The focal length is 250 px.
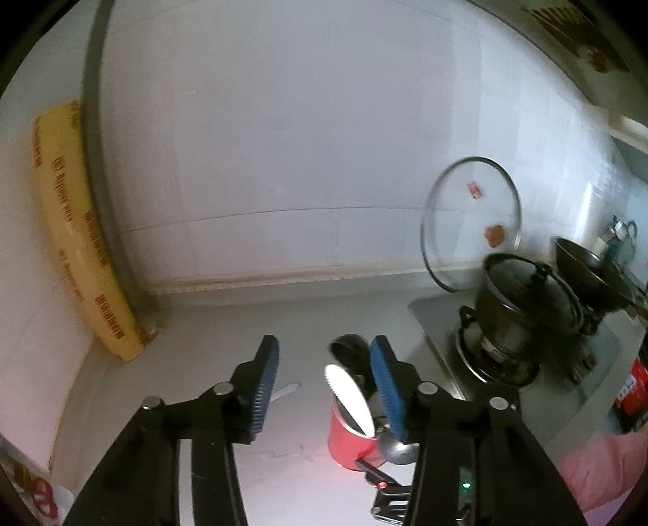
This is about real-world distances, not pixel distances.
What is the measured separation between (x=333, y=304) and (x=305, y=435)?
10.94 inches

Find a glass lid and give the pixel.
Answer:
(470, 226)

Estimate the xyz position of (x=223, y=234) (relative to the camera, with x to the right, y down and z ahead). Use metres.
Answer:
(-0.188, -0.080, 0.439)

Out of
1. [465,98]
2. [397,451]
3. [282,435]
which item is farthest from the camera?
[465,98]

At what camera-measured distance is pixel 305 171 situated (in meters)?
0.400

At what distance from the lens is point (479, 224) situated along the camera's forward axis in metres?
0.506

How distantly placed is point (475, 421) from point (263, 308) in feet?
1.537

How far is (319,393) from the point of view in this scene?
0.342 m

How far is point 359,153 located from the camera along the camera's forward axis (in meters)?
0.393

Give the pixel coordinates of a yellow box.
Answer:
(77, 242)

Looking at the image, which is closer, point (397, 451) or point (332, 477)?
point (397, 451)

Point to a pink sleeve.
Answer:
(608, 474)

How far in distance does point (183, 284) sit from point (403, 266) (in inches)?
19.11

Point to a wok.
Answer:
(583, 275)

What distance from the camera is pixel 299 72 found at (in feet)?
0.979

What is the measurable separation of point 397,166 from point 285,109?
224mm

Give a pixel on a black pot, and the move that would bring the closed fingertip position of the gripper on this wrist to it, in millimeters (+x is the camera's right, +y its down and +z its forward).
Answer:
[522,307], offset (269, 7, 123)

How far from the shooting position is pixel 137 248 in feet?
1.364

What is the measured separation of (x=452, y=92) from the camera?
33.0cm

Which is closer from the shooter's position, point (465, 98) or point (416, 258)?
point (465, 98)

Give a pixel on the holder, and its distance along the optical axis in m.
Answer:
(348,441), 0.181 m

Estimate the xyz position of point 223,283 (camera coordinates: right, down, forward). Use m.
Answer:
(-0.204, 0.014, 0.483)

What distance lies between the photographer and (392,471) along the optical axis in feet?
0.766
